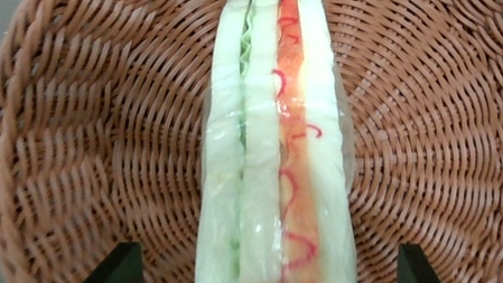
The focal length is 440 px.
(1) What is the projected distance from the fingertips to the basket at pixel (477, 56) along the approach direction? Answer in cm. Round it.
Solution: 8
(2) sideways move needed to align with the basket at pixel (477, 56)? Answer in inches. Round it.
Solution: 4 to the right
